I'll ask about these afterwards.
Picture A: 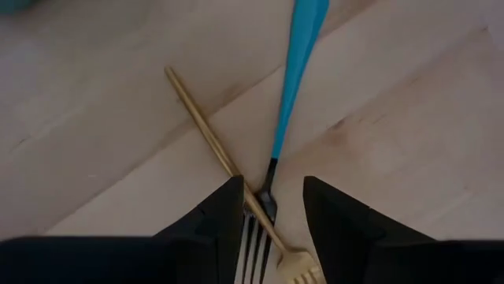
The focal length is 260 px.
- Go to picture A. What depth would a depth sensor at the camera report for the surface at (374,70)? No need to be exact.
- 15 centimetres.
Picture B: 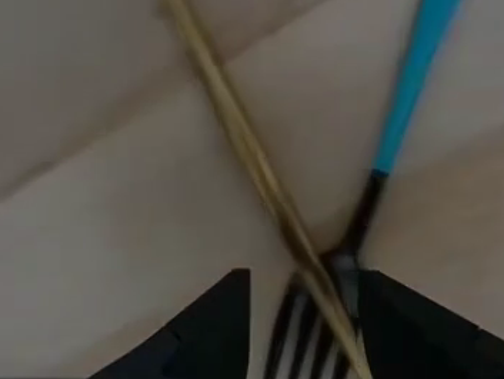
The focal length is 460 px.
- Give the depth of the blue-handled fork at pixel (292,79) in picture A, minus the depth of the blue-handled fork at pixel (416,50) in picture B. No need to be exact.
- 4 centimetres.
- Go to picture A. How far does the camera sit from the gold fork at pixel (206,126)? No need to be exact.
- 15 centimetres.
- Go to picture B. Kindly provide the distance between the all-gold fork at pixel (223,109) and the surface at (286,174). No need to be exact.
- 2 centimetres.
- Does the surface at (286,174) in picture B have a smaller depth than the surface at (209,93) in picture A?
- Yep.
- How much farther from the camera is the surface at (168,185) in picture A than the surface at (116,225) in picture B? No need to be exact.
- 3 centimetres.
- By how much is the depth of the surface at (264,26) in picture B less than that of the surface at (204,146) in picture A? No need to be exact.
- 4 centimetres.
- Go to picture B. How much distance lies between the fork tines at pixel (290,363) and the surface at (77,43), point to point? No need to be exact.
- 10 centimetres.
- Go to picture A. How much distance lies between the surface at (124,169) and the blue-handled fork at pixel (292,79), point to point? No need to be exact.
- 11 centimetres.
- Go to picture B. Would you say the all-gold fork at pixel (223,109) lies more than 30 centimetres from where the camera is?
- Nope.
